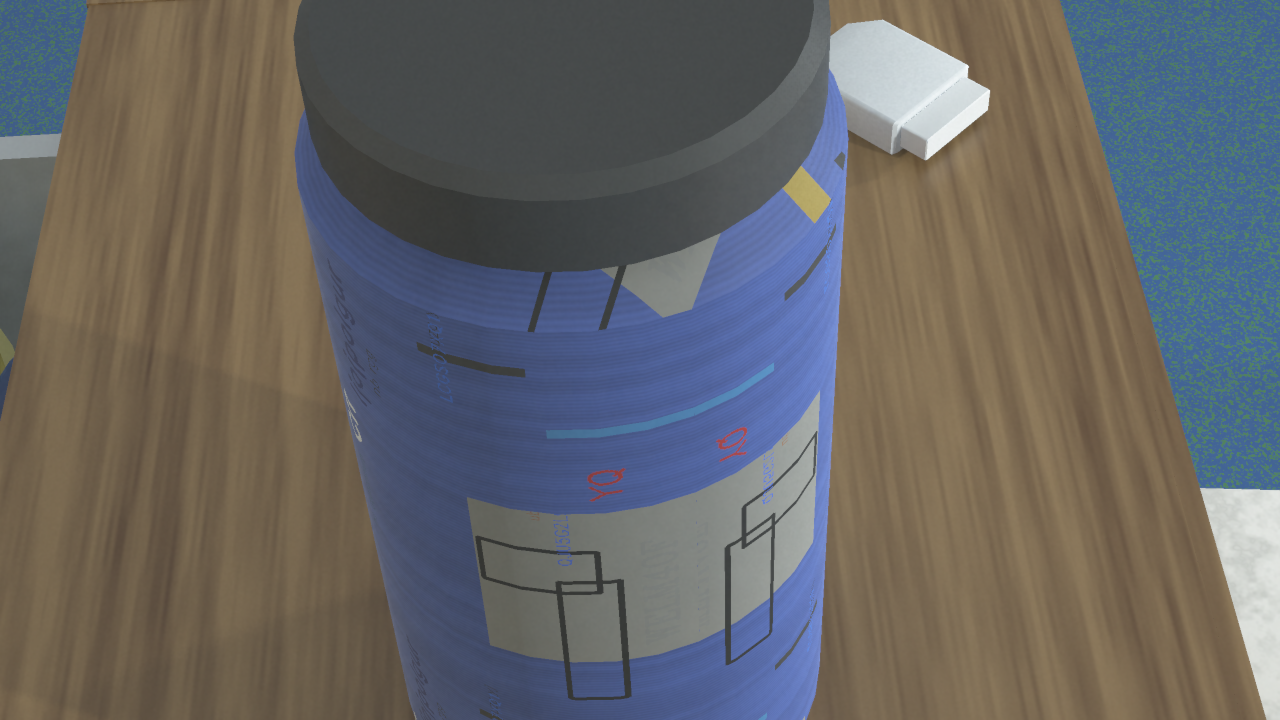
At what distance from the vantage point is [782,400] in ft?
0.854

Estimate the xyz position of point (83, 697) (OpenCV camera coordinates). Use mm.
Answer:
(-94, 57, 348)

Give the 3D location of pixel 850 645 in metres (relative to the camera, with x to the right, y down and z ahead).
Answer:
(0.036, 0.049, 0.350)

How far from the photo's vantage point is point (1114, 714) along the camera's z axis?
33.9cm

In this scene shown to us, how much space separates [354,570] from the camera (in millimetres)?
364

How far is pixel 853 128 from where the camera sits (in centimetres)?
43.4

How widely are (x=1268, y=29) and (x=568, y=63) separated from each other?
1.919 m

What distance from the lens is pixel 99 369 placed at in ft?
1.306

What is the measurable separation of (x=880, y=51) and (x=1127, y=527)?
126 mm

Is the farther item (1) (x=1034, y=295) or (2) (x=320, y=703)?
(1) (x=1034, y=295)

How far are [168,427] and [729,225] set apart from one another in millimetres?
185

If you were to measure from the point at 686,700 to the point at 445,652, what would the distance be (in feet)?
0.116

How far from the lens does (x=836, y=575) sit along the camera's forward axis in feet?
1.180

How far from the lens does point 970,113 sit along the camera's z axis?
0.431m

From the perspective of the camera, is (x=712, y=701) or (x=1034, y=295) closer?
(x=712, y=701)

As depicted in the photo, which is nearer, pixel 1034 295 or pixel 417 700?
pixel 417 700

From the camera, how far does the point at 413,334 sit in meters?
0.242

